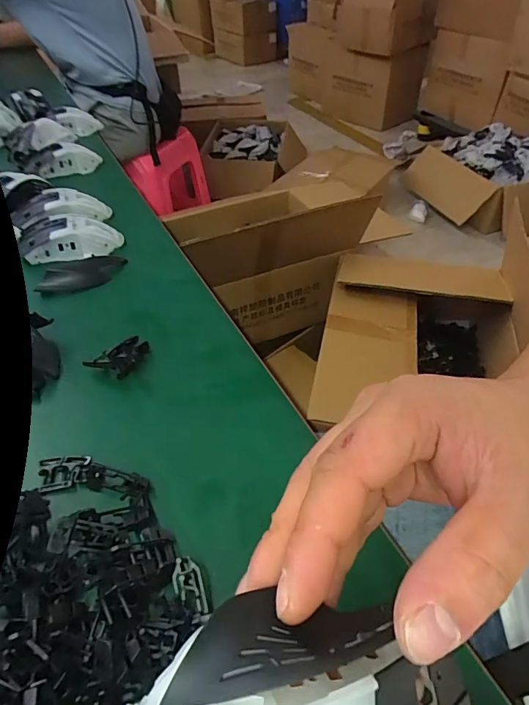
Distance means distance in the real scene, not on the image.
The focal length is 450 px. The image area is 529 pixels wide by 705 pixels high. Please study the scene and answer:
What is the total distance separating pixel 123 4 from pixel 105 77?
0.16 meters

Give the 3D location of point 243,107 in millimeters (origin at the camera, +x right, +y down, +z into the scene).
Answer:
(-101, -1187, 2165)

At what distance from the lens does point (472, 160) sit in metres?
1.77

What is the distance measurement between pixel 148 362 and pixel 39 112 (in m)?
0.66

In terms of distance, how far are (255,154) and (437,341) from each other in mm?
1176

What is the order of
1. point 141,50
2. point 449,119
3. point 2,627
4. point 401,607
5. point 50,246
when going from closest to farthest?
point 401,607
point 2,627
point 50,246
point 141,50
point 449,119

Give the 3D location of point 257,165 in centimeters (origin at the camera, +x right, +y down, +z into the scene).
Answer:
(-2.8, -75.6, 181.3)

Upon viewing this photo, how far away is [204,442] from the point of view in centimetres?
34.7

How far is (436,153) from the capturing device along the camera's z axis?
6.255 feet

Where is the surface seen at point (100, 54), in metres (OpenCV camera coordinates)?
(-0.391, -0.708, 1.063)

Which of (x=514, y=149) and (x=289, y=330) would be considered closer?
(x=289, y=330)

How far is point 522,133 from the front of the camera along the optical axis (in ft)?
5.77

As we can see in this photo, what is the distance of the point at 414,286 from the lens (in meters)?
0.98

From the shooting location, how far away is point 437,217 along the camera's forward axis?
6.155 ft

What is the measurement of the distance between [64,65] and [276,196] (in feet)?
1.95

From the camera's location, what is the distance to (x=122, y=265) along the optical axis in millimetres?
500

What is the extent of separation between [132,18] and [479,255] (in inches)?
52.65

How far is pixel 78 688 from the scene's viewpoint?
21.8 centimetres

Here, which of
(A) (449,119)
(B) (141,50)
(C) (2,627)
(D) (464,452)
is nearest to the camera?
(D) (464,452)

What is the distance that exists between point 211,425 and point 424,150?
199.2cm

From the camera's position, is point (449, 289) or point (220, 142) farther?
point (220, 142)

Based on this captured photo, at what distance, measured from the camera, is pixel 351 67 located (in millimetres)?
2292

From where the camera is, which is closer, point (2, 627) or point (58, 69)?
point (2, 627)
